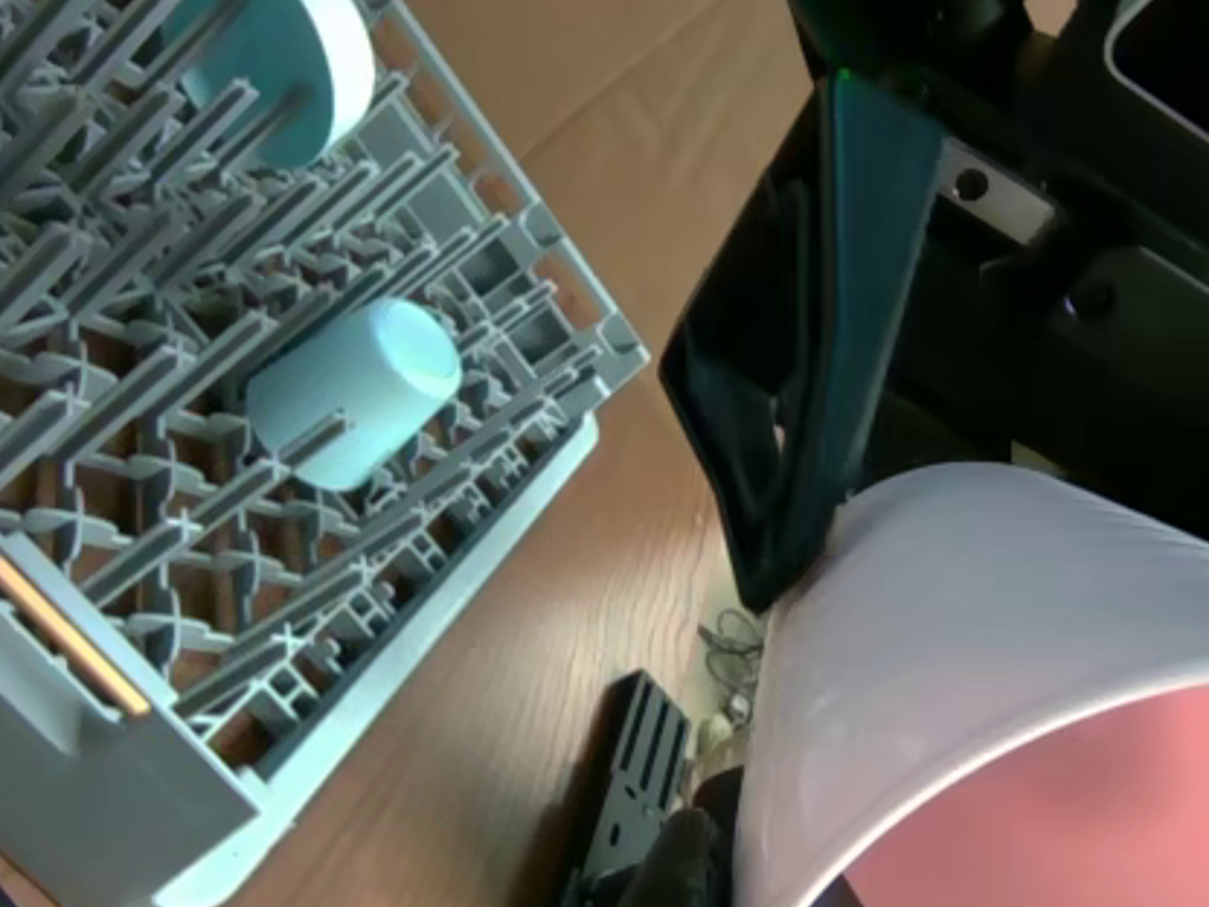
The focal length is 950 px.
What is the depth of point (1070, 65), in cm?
15.3
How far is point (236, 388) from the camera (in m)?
0.465
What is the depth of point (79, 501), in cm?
37.2
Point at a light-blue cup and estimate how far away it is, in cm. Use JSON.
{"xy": [356, 390], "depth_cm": 44.3}
